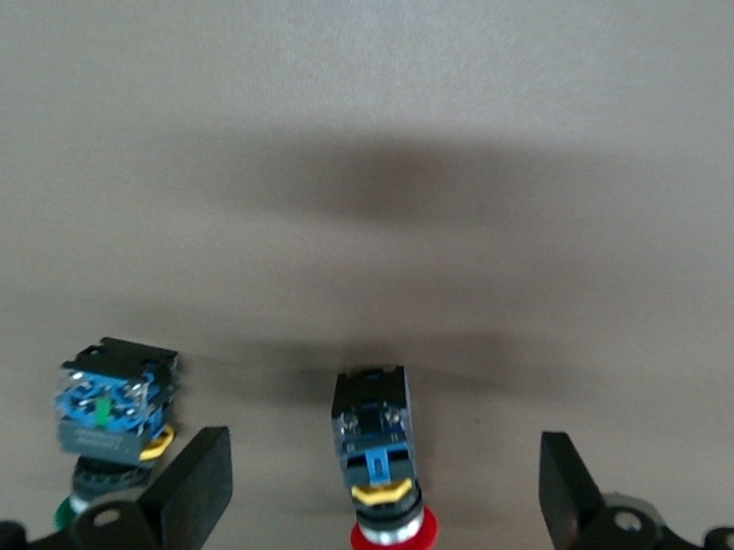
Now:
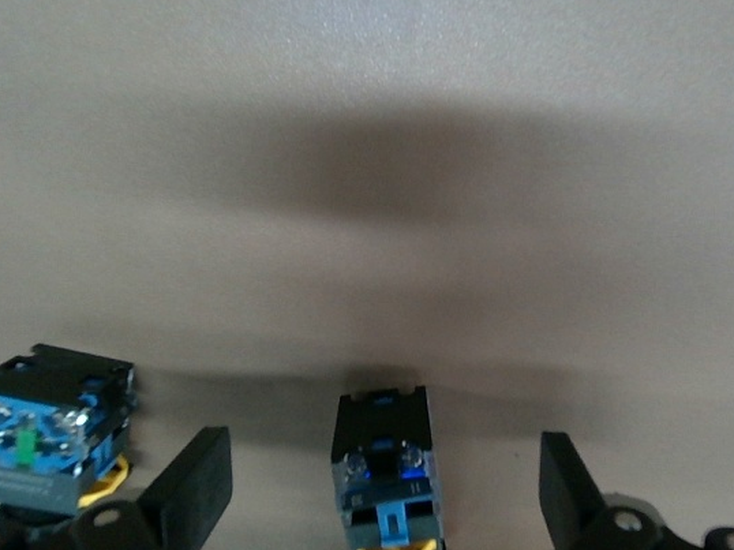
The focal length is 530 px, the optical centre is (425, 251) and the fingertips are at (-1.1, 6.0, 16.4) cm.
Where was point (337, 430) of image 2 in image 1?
[336, 396]
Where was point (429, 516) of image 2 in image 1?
[405, 460]
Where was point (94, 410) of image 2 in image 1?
[152, 384]
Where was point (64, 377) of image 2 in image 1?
[129, 360]
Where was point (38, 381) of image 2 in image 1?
[111, 363]
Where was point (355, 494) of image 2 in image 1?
[349, 443]
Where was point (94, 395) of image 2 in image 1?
[152, 373]
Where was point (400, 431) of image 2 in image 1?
[383, 396]
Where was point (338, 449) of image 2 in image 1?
[336, 409]
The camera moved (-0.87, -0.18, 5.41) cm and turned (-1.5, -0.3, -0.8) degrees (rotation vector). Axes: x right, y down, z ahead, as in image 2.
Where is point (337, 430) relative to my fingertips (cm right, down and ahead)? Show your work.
In image 1: (336, 396)
Lens distortion: small
With the camera's turn undone = (336, 396) rotated by (1.5, 0.3, 0.8) degrees = (338, 380)
Shift in y = 380 - 430 = -50 px
Pixels from centre = 380 - 251 = 129 px
Depth = (focal length * move down - pixels from centre * move ahead) / shift = (530 * (-0.18) - 129 * 5.41) / (-50) = (-95.4 - 697.89) / (-50) = -793.29 / (-50) = 15.9 cm
Right of the camera = (x - centre x) * depth / focal length = (337 - 425) * 15.9 / 530 = -2.6 cm
Down from the camera = (y - centre y) * depth / focal length = (430 - 251) * 15.9 / 530 = 5.4 cm
From the fingertips = (right, down, depth) - fingertips = (-2.6, 5.4, 15.9) - (-1.1, 6.0, 16.4) = (-1.5, -0.6, -0.5) cm
Would the fingertips close on that exact spot? yes
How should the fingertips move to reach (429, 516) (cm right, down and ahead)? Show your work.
In image 1: (405, 460)
Lens distortion: small
With the camera's turn undone = (405, 460) rotated by (1.5, 0.3, 0.8) degrees = (405, 444)
Shift in y = 444 - 516 = -72 px
Pixels from centre = 444 - 251 = 193 px
Depth = (focal length * move down - pixels from centre * move ahead) / shift = (530 * (-0.18) - 193 * 5.41) / (-72) = (-95.4 - 1044.13) / (-72) = -1139.53 / (-72) = 15.8 cm
Right of the camera = (x - centre x) * depth / focal length = (429 - 425) * 15.8 / 530 = 0.1 cm
Down from the camera = (y - centre y) * depth / focal length = (516 - 251) * 15.8 / 530 = 7.9 cm
From the fingertips = (right, down, depth) - fingertips = (0.1, 7.9, 15.8) - (-1.1, 6.0, 16.4) = (1.2, 1.9, -0.6) cm
Would the fingertips close on that exact spot? no
